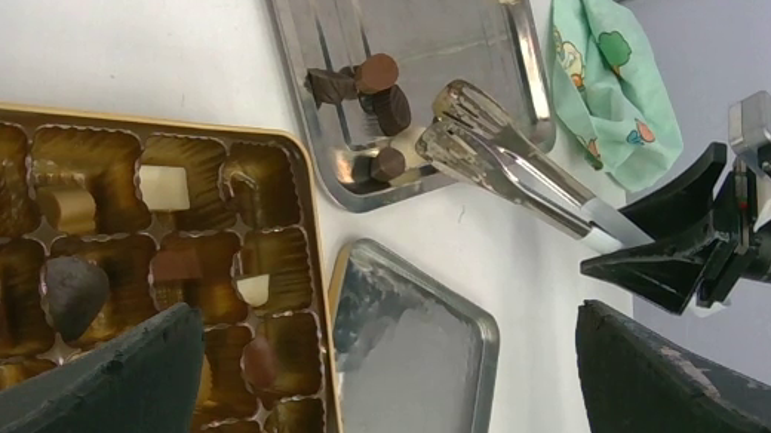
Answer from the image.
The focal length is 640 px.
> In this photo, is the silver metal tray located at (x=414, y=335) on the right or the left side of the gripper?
right
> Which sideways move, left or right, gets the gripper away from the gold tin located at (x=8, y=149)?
right
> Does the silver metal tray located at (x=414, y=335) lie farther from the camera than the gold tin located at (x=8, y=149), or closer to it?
farther
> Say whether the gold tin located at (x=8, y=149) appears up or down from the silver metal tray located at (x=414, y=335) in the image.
up
